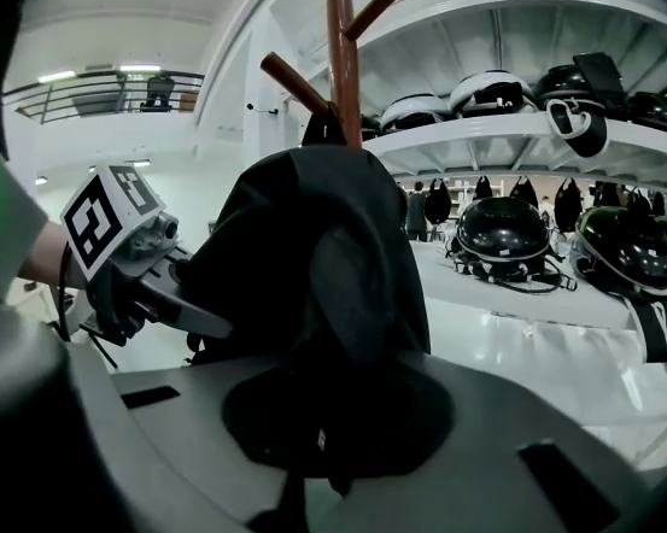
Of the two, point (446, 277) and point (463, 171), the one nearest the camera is point (446, 277).
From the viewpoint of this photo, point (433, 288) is forty-nine centimetres away.
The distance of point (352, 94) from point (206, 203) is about four hundred sixty centimetres.
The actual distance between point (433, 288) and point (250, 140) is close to one hundred twelve centimetres.
